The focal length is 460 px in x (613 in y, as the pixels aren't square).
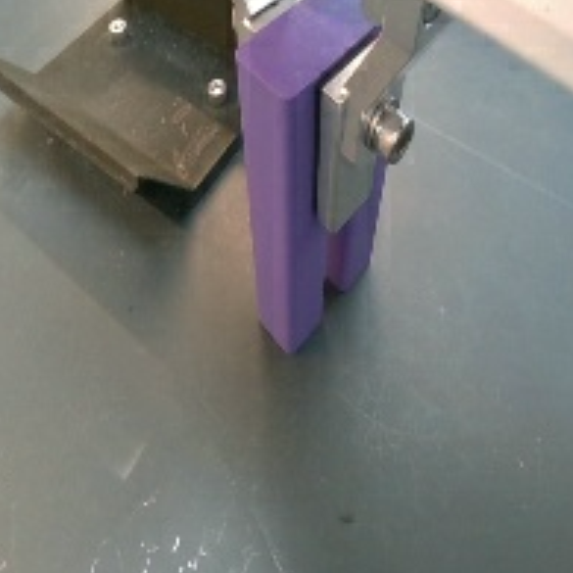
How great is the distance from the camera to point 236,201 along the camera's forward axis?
0.22 meters

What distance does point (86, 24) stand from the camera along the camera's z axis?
284mm

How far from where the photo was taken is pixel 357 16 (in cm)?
12.4

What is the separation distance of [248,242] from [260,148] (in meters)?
0.08

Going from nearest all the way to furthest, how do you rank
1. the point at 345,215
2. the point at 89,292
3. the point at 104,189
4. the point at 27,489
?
the point at 345,215 < the point at 27,489 < the point at 89,292 < the point at 104,189

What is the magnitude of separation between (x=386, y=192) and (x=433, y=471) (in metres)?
0.10

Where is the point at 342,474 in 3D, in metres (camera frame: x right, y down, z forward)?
(0.020, 0.052, 0.170)

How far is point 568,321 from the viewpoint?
19.4 centimetres

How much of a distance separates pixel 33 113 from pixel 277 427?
0.15 meters

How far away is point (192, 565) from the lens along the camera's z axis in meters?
0.16

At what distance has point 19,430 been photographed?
17.8 centimetres

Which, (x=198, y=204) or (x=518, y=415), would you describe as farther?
(x=198, y=204)

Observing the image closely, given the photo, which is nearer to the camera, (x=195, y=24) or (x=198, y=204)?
(x=198, y=204)

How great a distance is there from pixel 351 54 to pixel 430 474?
11.5 cm

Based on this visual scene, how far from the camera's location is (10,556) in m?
0.16

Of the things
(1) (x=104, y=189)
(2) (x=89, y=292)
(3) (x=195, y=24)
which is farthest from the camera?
(3) (x=195, y=24)

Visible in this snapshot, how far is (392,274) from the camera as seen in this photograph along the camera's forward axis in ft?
0.67

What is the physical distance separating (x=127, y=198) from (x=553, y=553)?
208 mm

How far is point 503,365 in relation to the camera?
18.6cm

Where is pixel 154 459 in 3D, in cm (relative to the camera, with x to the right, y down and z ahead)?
(-4.9, 4.8, 17.3)

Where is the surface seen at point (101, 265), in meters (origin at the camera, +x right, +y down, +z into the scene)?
(-0.084, -0.007, 0.208)

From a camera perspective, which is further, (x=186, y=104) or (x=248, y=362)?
(x=186, y=104)
